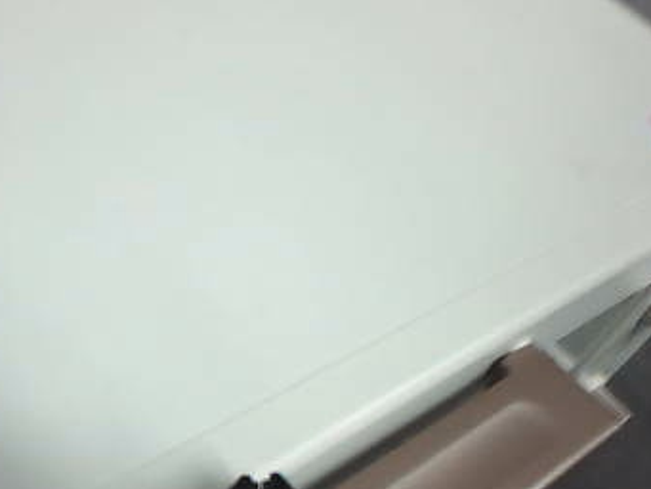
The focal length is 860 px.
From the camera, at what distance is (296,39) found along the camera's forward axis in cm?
25.0

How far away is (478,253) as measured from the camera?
20.1cm

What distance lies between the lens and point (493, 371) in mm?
199

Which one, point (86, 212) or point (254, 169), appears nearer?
point (86, 212)

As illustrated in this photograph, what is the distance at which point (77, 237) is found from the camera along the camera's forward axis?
0.173 metres

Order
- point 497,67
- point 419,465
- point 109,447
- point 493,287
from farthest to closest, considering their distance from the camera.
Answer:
point 497,67 > point 493,287 > point 419,465 > point 109,447

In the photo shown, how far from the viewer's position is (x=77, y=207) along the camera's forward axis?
180 mm

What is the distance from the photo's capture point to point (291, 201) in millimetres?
198

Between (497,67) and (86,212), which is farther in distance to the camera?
(497,67)

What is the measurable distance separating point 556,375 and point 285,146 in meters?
0.083

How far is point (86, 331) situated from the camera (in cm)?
15.7

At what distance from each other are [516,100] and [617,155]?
3.2cm

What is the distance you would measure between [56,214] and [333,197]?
6.3cm

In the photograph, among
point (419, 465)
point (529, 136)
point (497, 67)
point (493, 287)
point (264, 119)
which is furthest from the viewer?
point (497, 67)

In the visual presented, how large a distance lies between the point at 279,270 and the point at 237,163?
3.5 centimetres

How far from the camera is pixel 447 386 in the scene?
7.10 inches

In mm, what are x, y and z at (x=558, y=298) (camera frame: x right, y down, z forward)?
(52, 12, 198)

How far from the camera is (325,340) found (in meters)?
0.170

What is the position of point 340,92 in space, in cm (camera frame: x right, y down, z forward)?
(0.4, -4.1, 23.5)

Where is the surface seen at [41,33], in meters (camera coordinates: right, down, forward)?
(-0.074, -0.055, 0.224)

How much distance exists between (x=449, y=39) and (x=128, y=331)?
155mm

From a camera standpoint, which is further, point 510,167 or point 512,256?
point 510,167

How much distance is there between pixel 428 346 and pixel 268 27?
118mm
